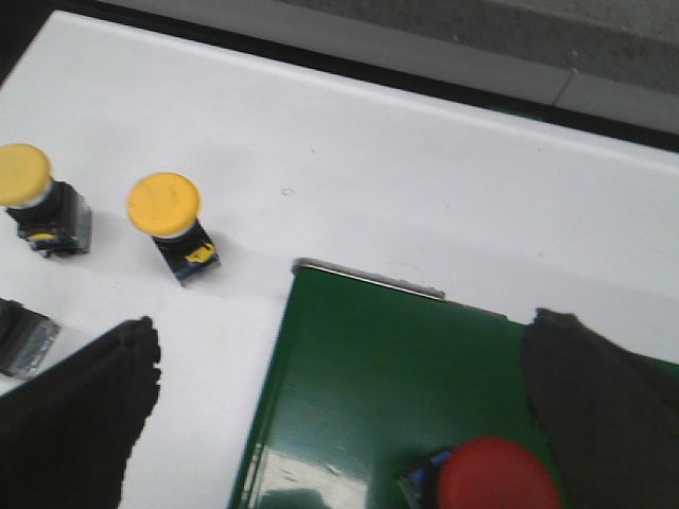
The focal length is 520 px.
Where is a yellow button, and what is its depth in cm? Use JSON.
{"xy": [163, 204], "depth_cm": 27.7}
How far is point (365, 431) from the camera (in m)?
0.238
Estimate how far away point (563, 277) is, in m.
0.352
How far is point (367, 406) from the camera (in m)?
0.243
